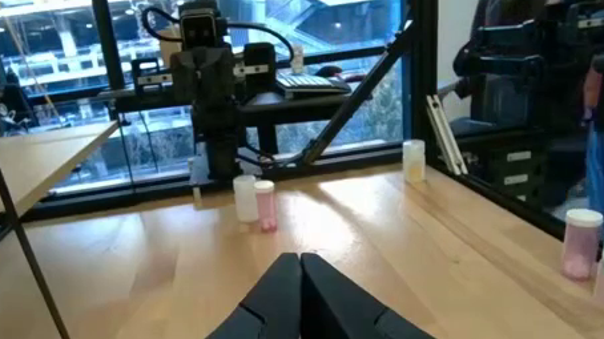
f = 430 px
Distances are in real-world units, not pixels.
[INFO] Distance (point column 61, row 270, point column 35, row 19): 168cm
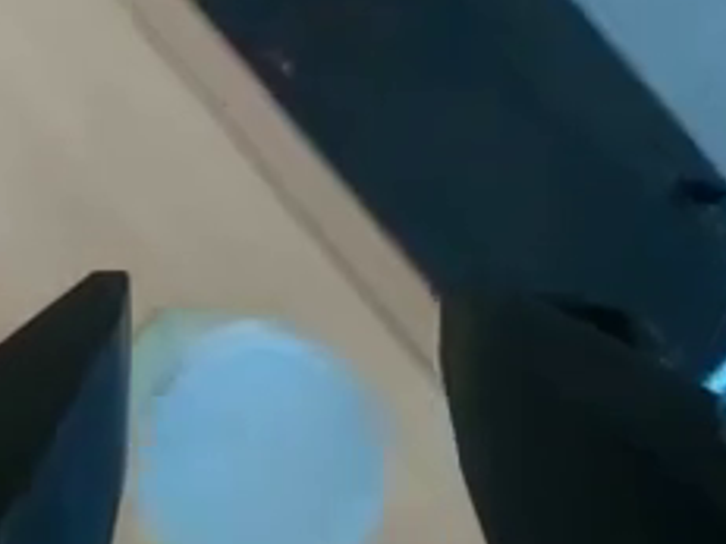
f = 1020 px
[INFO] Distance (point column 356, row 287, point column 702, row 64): 125cm
